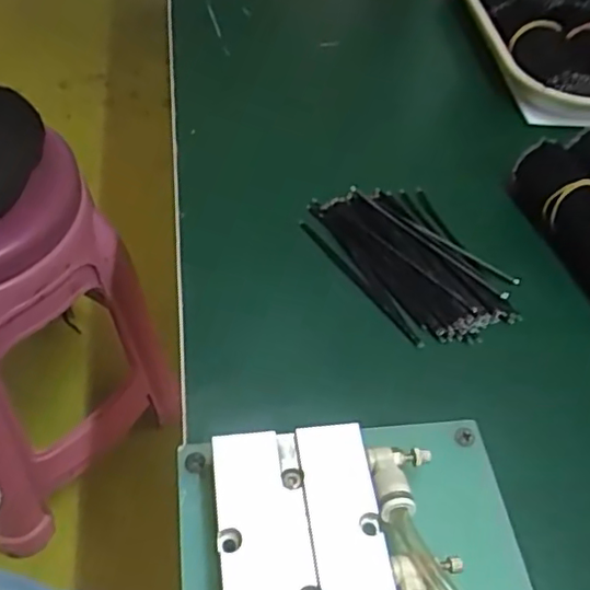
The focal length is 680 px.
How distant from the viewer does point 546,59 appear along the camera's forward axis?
49.1cm

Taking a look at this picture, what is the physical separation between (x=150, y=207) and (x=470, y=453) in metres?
1.51

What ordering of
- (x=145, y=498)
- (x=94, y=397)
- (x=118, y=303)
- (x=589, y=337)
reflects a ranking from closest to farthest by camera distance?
1. (x=589, y=337)
2. (x=118, y=303)
3. (x=145, y=498)
4. (x=94, y=397)

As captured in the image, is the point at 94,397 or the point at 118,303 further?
the point at 94,397

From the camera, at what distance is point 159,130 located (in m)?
1.69

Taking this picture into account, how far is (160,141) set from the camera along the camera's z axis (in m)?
1.67

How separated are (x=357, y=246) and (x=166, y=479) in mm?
835

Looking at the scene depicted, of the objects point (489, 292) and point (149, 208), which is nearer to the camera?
point (489, 292)

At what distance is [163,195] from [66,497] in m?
0.87

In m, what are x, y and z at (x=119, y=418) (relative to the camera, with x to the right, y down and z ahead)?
(-0.246, 0.174, 0.946)

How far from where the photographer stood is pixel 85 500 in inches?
41.72

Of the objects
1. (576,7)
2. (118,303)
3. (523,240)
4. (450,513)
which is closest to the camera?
(450,513)

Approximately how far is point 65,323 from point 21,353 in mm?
98

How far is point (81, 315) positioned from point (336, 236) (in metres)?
0.97

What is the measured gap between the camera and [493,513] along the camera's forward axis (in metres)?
0.24

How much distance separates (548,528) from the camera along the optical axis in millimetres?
268

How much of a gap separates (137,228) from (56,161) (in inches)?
38.07

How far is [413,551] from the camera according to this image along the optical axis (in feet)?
0.74

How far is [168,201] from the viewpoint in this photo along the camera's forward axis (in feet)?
5.49

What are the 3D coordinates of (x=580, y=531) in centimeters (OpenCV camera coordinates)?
(11.3, 9.4, 26.9)

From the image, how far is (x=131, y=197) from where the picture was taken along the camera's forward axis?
170.1 centimetres

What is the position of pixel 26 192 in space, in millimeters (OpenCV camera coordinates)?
(-287, -110, 721)

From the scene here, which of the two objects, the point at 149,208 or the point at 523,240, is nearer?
the point at 523,240
